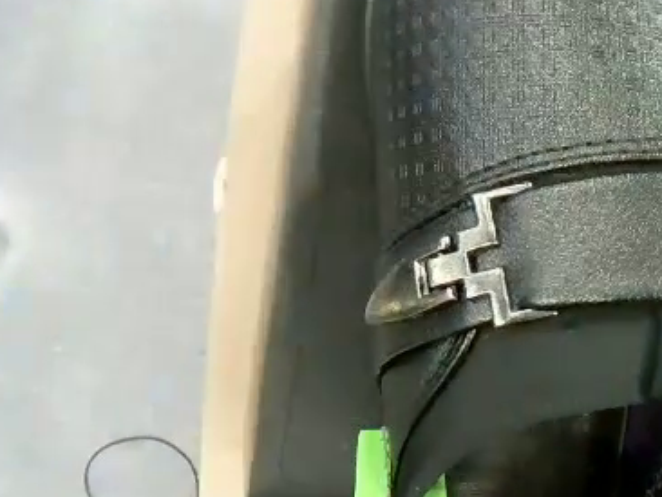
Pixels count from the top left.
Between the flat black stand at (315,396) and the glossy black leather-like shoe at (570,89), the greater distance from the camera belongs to the flat black stand.
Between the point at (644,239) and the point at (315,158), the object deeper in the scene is the point at (315,158).
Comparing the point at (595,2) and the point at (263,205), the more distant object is the point at (263,205).
